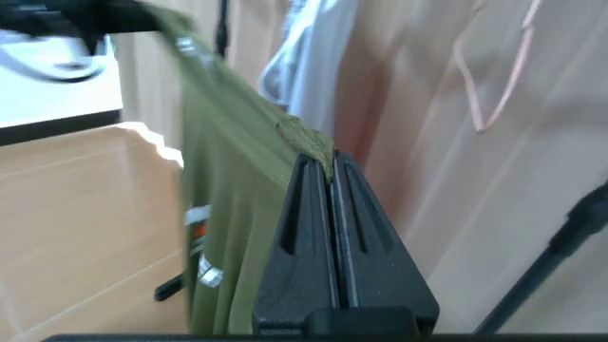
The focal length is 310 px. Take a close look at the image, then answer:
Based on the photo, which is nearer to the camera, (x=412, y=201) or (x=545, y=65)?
(x=545, y=65)

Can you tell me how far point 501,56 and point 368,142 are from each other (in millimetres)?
321

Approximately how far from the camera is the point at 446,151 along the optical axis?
66.9 cm

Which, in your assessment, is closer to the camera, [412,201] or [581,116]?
[581,116]

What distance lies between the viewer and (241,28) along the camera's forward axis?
2.839 feet

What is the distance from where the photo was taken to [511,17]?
0.527 meters

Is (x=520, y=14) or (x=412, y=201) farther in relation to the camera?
(x=412, y=201)

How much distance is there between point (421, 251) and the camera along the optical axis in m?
0.789

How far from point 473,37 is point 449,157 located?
0.238 metres

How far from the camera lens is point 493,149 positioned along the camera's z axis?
615 mm

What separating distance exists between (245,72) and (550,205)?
0.809 m

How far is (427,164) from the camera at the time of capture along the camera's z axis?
704mm

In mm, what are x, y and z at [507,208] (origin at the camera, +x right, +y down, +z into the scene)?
(420, 74, 636)

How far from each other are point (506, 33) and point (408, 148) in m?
0.283

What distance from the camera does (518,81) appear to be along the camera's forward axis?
21.81 inches

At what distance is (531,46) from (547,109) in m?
0.114

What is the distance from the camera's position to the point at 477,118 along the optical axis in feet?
2.006

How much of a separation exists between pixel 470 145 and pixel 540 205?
0.170 metres

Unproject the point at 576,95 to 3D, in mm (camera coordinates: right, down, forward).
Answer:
(457, -130, 517)

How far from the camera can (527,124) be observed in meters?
0.568

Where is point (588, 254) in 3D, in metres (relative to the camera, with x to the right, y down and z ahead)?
(0.541, 0.154, 0.587)
